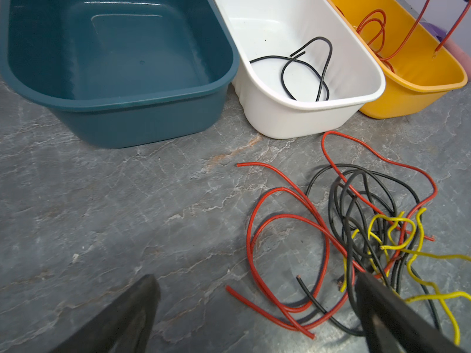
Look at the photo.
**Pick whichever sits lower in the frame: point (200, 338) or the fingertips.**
Point (200, 338)

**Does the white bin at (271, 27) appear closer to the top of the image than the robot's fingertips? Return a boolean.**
True

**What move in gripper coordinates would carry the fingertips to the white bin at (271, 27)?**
3.6 centimeters to the right, 14.3 centimeters up, 33.6 centimeters forward

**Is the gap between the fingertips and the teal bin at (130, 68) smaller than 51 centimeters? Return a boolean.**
True

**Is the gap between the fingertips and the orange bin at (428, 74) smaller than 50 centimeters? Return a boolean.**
True

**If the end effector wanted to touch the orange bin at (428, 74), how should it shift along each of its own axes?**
28.4 centimeters to the right, 7.8 centimeters up, 28.4 centimeters forward

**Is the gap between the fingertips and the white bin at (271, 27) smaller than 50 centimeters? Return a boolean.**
True

